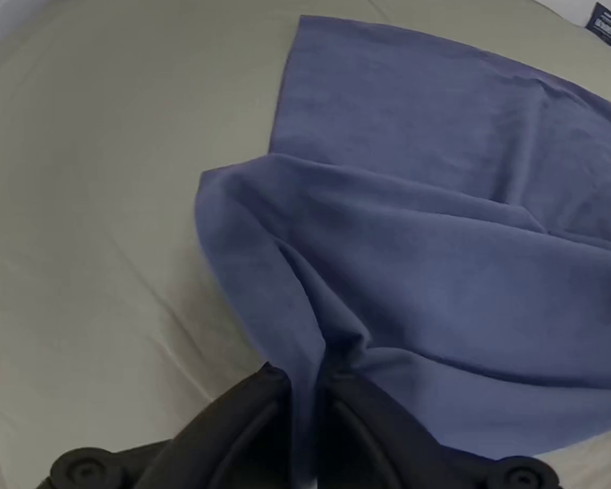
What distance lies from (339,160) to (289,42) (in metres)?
0.150

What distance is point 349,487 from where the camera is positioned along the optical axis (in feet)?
0.225

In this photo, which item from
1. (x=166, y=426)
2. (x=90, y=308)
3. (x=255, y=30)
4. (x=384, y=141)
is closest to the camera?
(x=166, y=426)

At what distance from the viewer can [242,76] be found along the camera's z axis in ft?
0.665

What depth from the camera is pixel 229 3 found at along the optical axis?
0.277 m

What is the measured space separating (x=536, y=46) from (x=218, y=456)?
1.807ft

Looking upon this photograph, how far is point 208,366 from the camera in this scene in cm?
11.9

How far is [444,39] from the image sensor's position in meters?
0.237

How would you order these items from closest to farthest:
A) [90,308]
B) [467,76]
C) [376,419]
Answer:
[376,419]
[90,308]
[467,76]

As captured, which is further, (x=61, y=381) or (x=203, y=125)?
(x=203, y=125)

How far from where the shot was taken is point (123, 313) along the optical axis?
0.415 ft

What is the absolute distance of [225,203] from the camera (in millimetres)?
138

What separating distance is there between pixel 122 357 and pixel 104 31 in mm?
389

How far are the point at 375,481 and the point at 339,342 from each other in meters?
0.067

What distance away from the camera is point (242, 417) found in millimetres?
70

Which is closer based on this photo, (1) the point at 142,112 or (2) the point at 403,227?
(2) the point at 403,227

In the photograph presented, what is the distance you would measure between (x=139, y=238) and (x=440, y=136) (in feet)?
0.631

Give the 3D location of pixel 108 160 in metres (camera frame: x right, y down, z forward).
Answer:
(-0.129, -0.054, 0.166)

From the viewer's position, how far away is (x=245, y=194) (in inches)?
5.53

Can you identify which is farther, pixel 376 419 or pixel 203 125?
pixel 203 125

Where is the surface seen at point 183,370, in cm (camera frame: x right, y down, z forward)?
(-5.3, 5.5, 11.7)

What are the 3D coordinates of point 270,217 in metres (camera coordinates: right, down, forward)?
(-0.017, -0.013, 0.141)

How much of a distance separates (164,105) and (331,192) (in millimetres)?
144
